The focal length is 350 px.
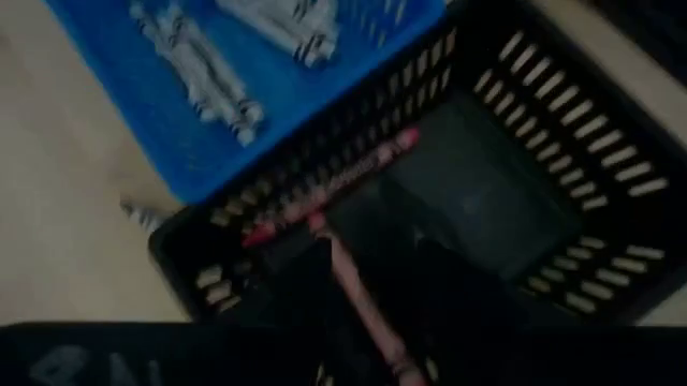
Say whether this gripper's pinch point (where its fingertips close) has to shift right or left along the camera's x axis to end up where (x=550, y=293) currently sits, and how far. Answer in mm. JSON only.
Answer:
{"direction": "right", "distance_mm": 68}

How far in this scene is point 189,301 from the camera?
112 millimetres

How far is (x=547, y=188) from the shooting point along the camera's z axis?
0.16m

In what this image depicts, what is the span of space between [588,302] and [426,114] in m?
0.10

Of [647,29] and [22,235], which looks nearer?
[647,29]

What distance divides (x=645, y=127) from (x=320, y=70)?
13.2cm

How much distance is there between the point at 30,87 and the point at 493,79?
0.24m

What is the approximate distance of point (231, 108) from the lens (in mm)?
169

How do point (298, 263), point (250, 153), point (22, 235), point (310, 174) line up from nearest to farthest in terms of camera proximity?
point (298, 263) → point (250, 153) → point (310, 174) → point (22, 235)

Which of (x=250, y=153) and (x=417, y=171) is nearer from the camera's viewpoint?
(x=250, y=153)

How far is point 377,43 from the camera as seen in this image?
0.545 ft

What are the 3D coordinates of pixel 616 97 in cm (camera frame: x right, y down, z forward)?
(8.7, -3.2, 11.0)

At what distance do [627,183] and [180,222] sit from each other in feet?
0.52

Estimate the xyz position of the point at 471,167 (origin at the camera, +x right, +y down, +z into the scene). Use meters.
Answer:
(0.058, -0.013, 0.161)

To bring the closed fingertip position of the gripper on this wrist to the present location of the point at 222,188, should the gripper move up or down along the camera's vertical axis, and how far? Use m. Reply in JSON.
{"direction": "up", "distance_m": 0.022}

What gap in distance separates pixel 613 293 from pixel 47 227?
0.25 metres

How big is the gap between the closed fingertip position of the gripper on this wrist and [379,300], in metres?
0.04

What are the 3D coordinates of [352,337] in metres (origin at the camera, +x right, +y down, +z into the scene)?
(0.003, 0.062, 0.152)

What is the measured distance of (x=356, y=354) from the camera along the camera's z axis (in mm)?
150

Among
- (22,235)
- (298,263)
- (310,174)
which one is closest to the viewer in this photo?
(298,263)

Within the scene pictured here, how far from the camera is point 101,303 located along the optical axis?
0.562 ft

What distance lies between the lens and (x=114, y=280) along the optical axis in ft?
0.57

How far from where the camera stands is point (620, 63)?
0.534 ft

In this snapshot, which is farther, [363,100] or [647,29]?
[647,29]

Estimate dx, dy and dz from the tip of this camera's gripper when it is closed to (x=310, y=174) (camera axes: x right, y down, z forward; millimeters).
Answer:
(-25, -28, 38)

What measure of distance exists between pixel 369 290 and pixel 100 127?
167mm

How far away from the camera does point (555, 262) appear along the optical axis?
0.14 meters
